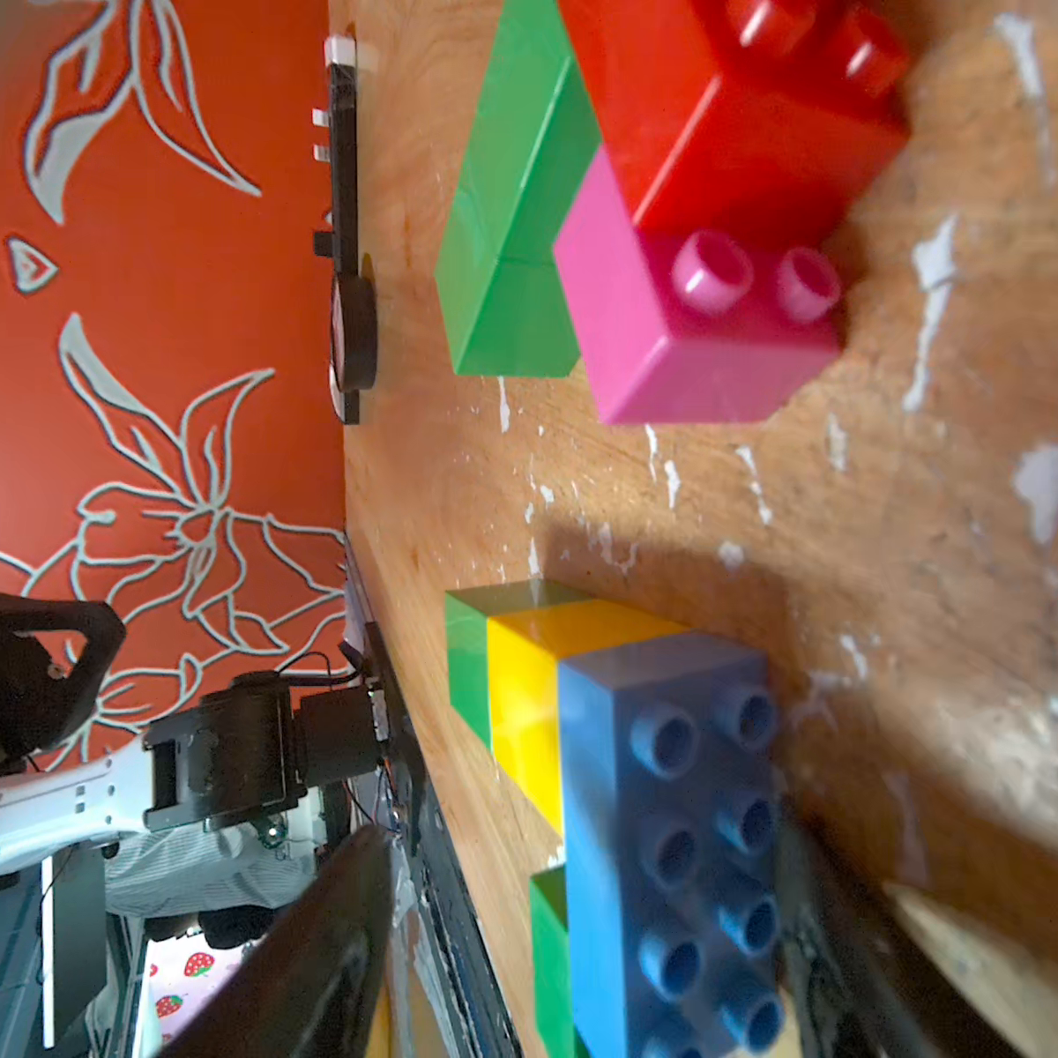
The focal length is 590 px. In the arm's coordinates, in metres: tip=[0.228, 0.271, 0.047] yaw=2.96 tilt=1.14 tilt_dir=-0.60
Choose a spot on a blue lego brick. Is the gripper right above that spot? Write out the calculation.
Blue lego brick: pixel (666, 711)
Going straight down, the gripper lands at: (586, 858)
Error right in the picture ≈ 0.014 m
Error up in the picture ≈ 0.027 m
Picture right, in the arm's axes = (cos(yaw), sin(yaw)) = (cos(2.96), sin(2.96)) = (-0.984, 0.181)
Picture up, in the arm's axes = (-sin(yaw), cos(yaw)) = (-0.181, -0.984)
Move = error right · picture right + error up · picture up = 0.014 · (-0.984, 0.181) + 0.027 · (-0.181, -0.984) = (-0.019, -0.024) m
Goal = tip + move = (0.228, 0.271) + (-0.019, -0.024) = (0.209, 0.247) m
Distance to move = √((-0.019)² + (-0.024)²) = 0.031 m
Lined up (within 0.02 m)? 0.031 ≥ 0.02, so no
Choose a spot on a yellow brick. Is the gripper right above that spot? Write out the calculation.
Yellow brick: pixel (513, 655)
Going straight down, the gripper lands at: (586, 858)
Error right in the picture ≈ -0.029 m
Error up in the picture ≈ 0.022 m
Picture right, in the arm's axes = (cos(yaw), sin(yaw)) = (cos(2.96), sin(2.96)) = (-0.984, 0.181)
Picture up, in the arm's axes = (-sin(yaw), cos(yaw)) = (-0.181, -0.984)
Move = error right · picture right + error up · picture up = -0.029 · (-0.984, 0.181) + 0.022 · (-0.181, -0.984) = (0.025, -0.027) m
Goal = tip + move = (0.228, 0.271) + (0.025, -0.027) = (0.253, 0.244) m
Distance to move = √(0.025² + (-0.027)²) = 0.037 m
Lined up (within 0.02 m)? 0.037 ≥ 0.02, so no
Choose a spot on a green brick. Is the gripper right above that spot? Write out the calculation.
Green brick: pixel (472, 696)
Going straight down, the gripper lands at: (586, 858)
Error right in the picture ≈ -0.060 m
Error up in the picture ≈ 0.004 m
Picture right, in the arm's axes = (cos(yaw), sin(yaw)) = (cos(2.96), sin(2.96)) = (-0.984, 0.181)
Picture up, in the arm's axes = (-sin(yaw), cos(yaw)) = (-0.181, -0.984)
Move = error right · picture right + error up · picture up = -0.060 · (-0.984, 0.181) + 0.004 · (-0.181, -0.984) = (0.058, -0.015) m
Goal = tip + move = (0.228, 0.271) + (0.058, -0.015) = (0.286, 0.256) m
Distance to move = √(0.058² + (-0.015)²) = 0.060 m
Lined up (within 0.02 m)? 0.060 ≥ 0.02, so no
